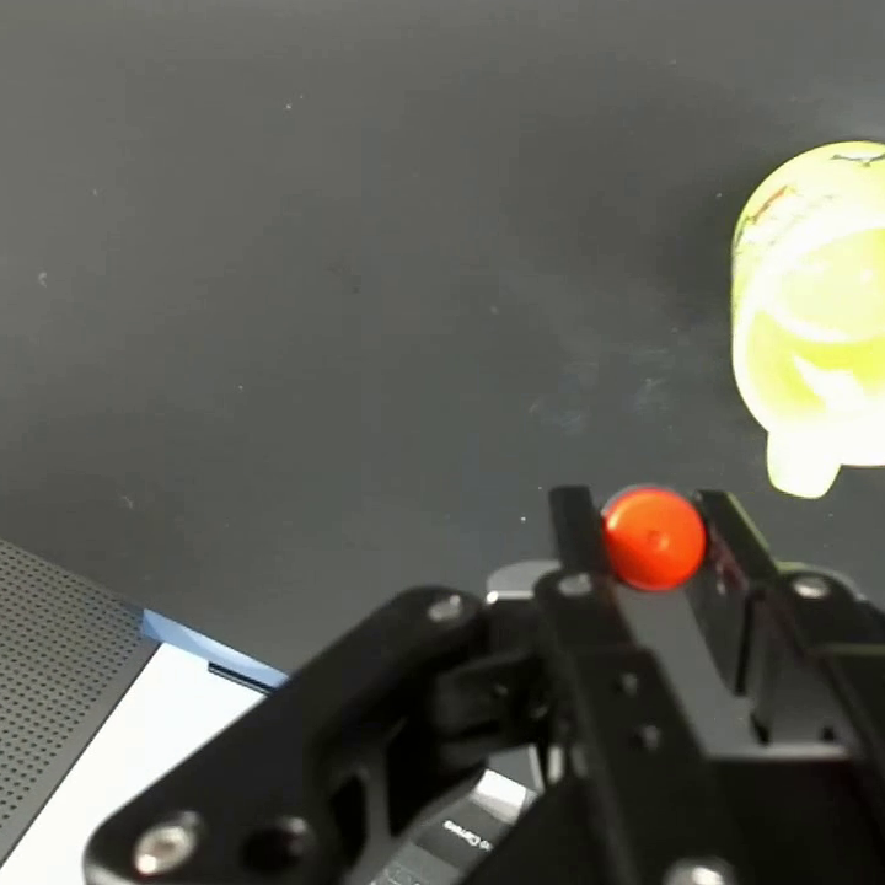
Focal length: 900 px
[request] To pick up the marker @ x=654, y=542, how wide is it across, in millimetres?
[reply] 18 mm
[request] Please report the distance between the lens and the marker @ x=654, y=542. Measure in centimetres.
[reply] 15.3 cm
